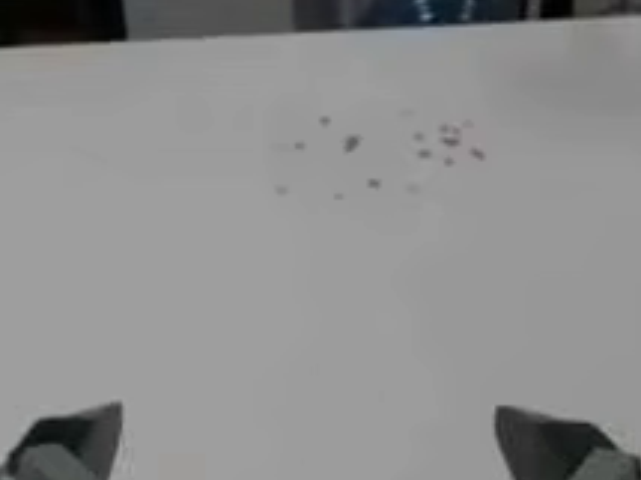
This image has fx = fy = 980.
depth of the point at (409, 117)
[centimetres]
The point at (409, 117) sits about 57.8 centimetres away.
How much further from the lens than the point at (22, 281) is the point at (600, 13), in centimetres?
Looks like 152.2 centimetres.
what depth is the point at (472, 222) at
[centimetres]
Maybe 49.1 centimetres.
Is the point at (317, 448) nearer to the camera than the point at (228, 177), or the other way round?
Going with the point at (317, 448).
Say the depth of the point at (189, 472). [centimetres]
Around 36.6 centimetres.
